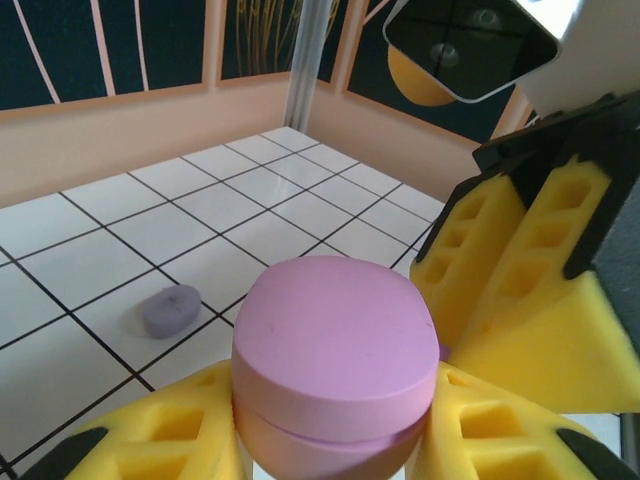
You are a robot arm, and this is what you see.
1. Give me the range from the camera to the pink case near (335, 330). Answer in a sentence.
The estimated depth of the pink case near (335, 330) from the camera is 7.0 cm.
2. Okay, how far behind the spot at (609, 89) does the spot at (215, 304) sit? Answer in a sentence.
Taking the spot at (609, 89) as the reference, the spot at (215, 304) is farther away by 31.3 cm.
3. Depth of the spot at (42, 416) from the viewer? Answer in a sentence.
The distance from the camera to the spot at (42, 416) is 30.1 cm.
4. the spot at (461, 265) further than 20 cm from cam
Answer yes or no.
no
